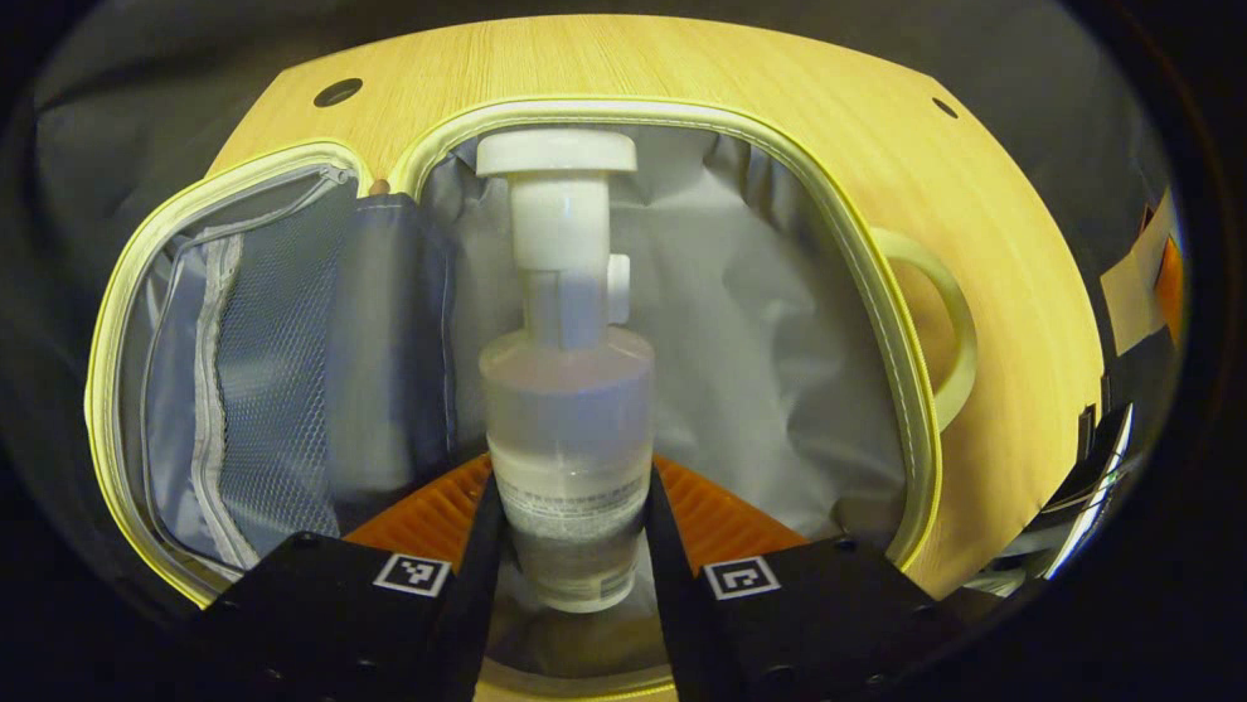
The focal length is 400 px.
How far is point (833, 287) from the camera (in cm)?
17.2
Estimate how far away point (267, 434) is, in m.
0.146
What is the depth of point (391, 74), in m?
0.351
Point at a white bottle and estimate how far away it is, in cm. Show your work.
Location: (563, 368)
Edge pixels: (481, 371), (651, 369)
Size in the image = sqrt((651 - 481)^2 + (371 - 369)^2) = 170 px
True size: about 4.1 cm
Distance from the camera = focal length * true size / size in the image = 400 * 4.1 / 170 = 9.6 cm
